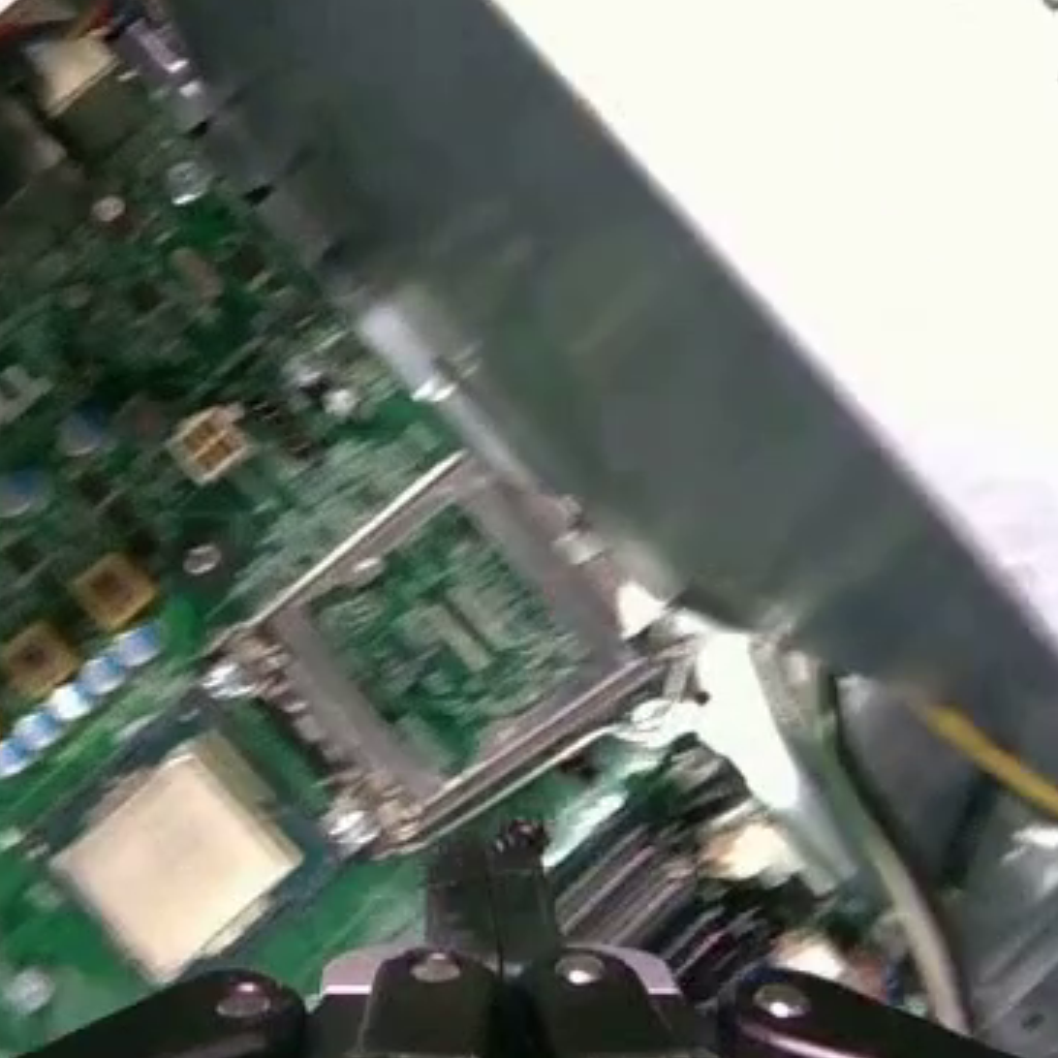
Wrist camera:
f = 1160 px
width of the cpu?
3.7cm
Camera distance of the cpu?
20.4cm
